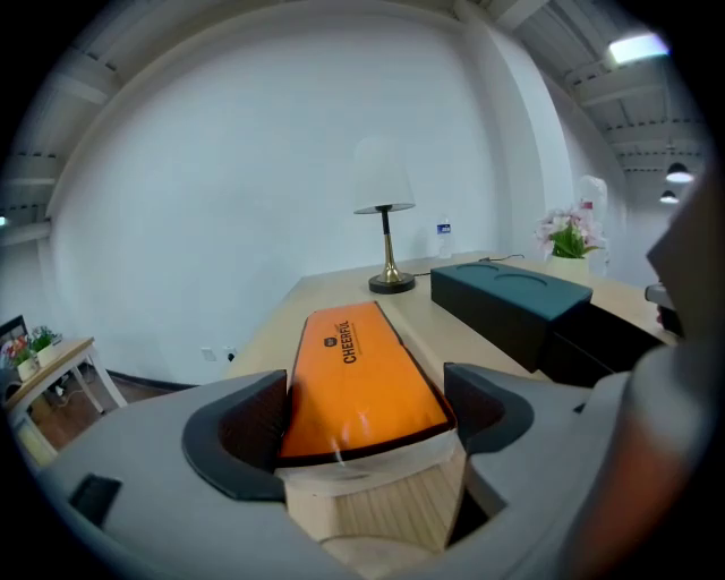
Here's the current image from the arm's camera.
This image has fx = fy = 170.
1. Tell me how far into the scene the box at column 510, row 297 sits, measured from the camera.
Maybe 16.1 cm.
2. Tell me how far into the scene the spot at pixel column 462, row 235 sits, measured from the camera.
Maybe 83.8 cm.
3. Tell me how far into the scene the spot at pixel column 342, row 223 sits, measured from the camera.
Maybe 72.2 cm.
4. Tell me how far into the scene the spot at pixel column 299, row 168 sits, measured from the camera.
Maybe 61.8 cm.
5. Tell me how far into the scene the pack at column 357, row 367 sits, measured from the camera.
Maybe 11.3 cm.
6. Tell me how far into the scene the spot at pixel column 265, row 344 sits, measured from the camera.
Maybe 26.0 cm.
